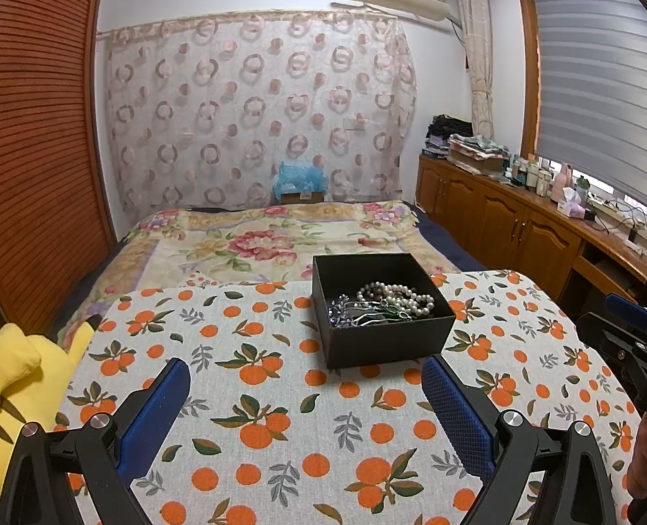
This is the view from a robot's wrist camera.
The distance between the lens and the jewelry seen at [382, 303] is 32.4 cm.
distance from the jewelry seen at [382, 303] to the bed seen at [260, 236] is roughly 97.3 cm
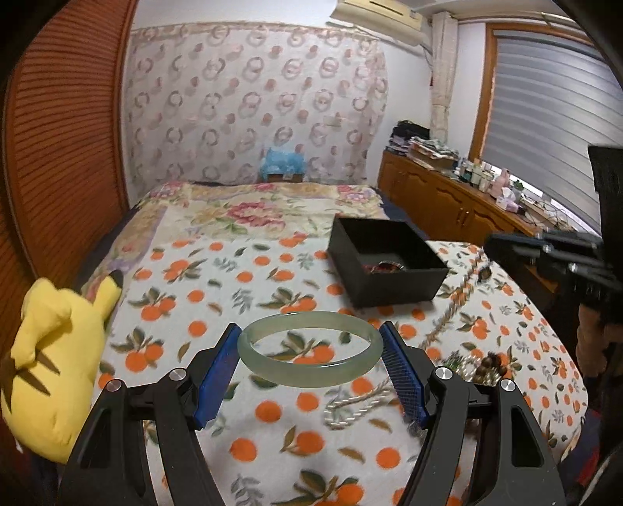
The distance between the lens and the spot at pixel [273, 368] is 8.5 cm.
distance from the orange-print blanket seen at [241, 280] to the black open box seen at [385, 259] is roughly 22.6 cm
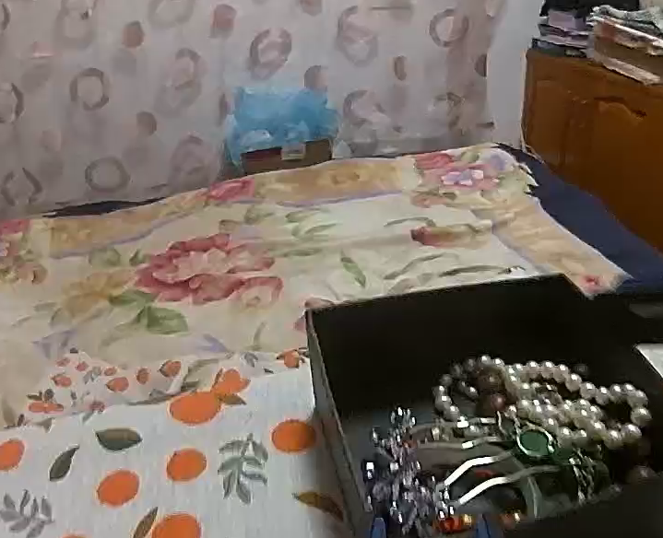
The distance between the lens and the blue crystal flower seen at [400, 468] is 20.4 cm.
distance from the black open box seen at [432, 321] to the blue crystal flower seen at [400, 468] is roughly 7.8 cm
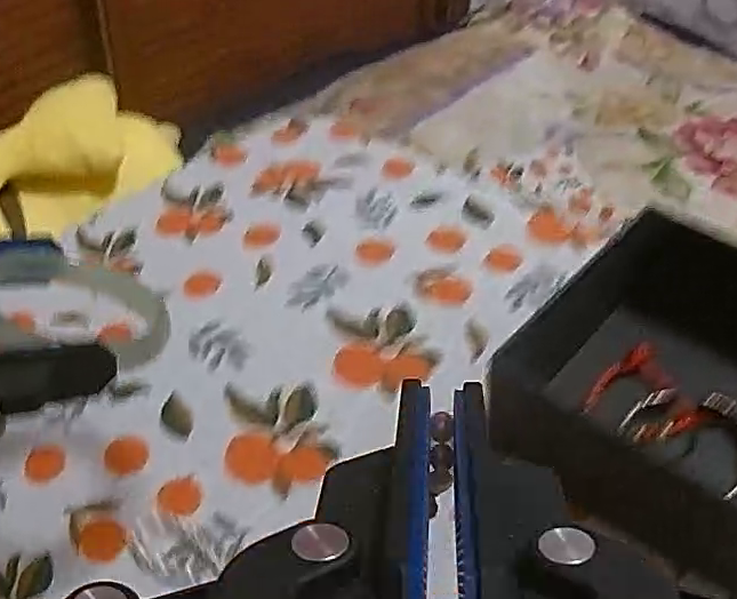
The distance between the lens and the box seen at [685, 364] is 31.0 cm.
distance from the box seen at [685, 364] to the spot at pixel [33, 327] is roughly 33.7 cm
